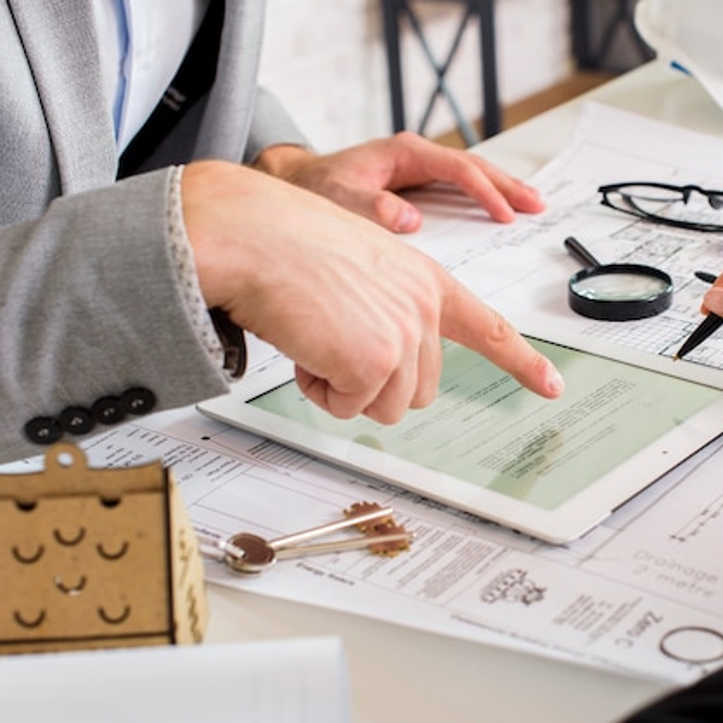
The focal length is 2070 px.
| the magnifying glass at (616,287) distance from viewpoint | 1143 millimetres |
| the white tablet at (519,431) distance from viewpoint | 971 millimetres |
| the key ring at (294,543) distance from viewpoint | 895 millimetres |
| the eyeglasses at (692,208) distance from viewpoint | 1283 millimetres |
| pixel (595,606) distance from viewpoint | 857 millimetres |
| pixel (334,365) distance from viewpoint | 920 millimetres |
